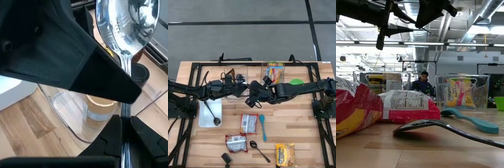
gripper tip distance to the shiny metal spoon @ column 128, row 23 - 6.3 centimeters
